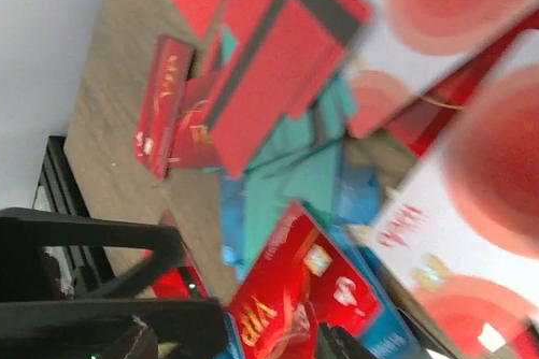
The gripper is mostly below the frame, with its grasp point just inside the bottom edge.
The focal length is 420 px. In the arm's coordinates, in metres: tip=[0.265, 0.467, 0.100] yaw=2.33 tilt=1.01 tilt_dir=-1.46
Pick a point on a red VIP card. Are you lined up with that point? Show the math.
Red VIP card: pixel (170, 67)
Going straight down, the gripper lands at: (420, 313)
Gap right in the image ≈ -0.164 m
Gap up in the image ≈ 0.142 m
Image right, in the arm's axes = (cos(yaw), sin(yaw)) = (cos(2.33), sin(2.33)) = (-0.688, 0.725)
Image up, in the arm's axes = (-sin(yaw), cos(yaw)) = (-0.725, -0.688)
Move = gap right · image right + gap up · image up = -0.164 · (-0.688, 0.725) + 0.142 · (-0.725, -0.688) = (0.010, -0.217) m
New position = tip + move = (0.265, 0.467) + (0.010, -0.217) = (0.275, 0.250) m
Distance to move = √(0.010² + (-0.217)²) = 0.217 m
Lined up (within 0.02 m)? 0.217 ≥ 0.02, so no
